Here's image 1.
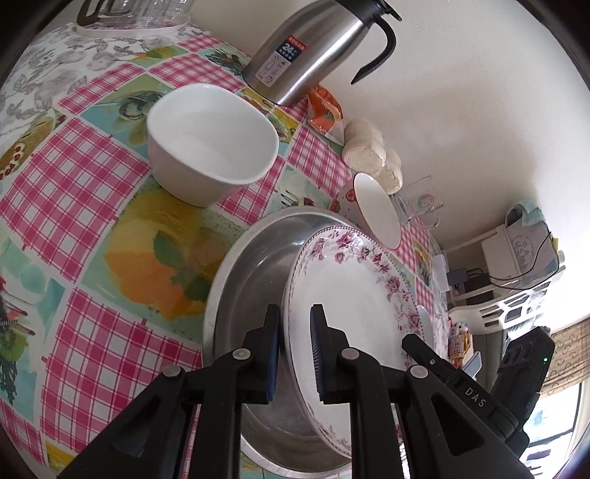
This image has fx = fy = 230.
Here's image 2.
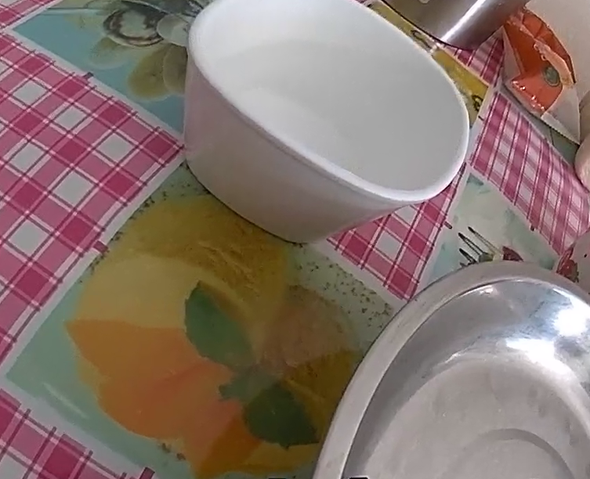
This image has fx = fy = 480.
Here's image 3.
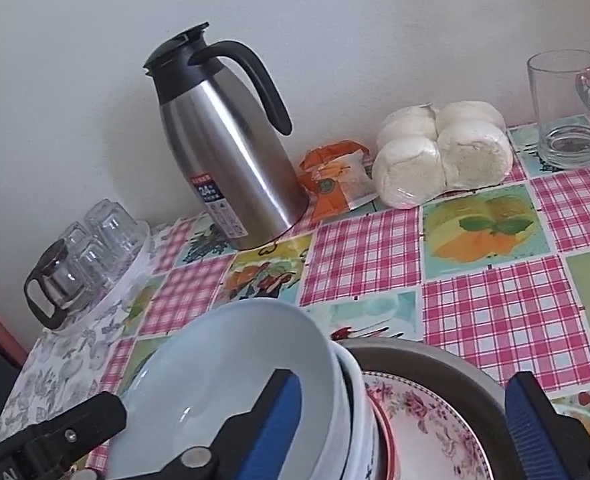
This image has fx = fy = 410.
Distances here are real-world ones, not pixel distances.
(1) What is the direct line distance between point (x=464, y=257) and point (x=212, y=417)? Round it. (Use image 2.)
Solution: approximately 0.16 metres
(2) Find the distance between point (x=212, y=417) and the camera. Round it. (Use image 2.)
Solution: approximately 0.15 metres
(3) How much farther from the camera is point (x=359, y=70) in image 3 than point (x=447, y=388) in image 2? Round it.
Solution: 0.36 metres
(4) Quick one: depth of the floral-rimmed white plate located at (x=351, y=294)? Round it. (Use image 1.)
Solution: approximately 0.19 metres
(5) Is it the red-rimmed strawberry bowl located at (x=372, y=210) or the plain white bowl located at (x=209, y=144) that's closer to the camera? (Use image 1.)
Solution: the plain white bowl
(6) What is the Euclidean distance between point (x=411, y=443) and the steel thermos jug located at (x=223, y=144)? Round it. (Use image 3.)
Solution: approximately 0.37 metres
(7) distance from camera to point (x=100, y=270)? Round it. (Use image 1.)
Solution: approximately 0.12 metres
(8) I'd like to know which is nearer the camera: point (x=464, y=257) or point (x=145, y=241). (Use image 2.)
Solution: point (x=145, y=241)
